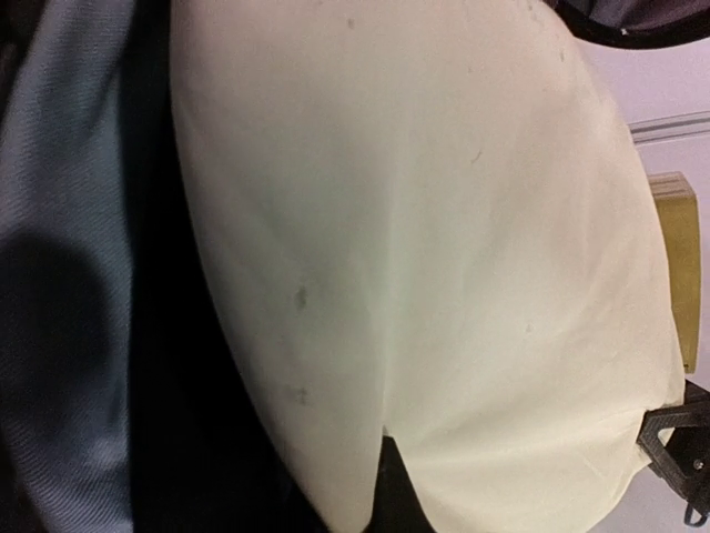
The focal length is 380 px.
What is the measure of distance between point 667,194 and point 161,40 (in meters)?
0.419

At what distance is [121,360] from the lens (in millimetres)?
95

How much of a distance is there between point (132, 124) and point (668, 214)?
0.407m

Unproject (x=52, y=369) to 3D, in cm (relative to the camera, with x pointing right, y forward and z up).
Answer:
(-7.8, 7.5, -2.8)

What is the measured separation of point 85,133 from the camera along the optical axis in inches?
3.34

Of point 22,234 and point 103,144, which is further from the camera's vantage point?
point 103,144

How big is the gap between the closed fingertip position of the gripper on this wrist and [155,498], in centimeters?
6.0

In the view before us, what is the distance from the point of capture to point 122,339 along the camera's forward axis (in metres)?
0.096

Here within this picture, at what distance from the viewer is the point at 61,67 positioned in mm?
69

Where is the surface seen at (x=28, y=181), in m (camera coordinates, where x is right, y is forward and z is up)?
(-0.077, 0.066, 0.019)

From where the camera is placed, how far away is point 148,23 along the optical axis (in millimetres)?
98

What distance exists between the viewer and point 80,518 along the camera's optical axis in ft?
0.243

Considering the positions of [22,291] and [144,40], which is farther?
[144,40]

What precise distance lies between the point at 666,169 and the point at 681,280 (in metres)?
0.364

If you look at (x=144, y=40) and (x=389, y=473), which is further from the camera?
(x=144, y=40)

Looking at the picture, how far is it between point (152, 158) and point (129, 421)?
83mm

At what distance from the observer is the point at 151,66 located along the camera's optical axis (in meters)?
0.105

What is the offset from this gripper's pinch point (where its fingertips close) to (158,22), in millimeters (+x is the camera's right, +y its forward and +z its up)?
(-68, 9, 136)

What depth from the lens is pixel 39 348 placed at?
0.072 metres

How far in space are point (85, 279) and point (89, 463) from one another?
0.174 ft

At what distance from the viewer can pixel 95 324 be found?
8.8cm

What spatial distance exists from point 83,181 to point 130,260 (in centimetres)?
2.8

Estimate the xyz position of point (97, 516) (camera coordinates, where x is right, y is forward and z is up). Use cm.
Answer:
(-7.7, 7.8, -7.7)
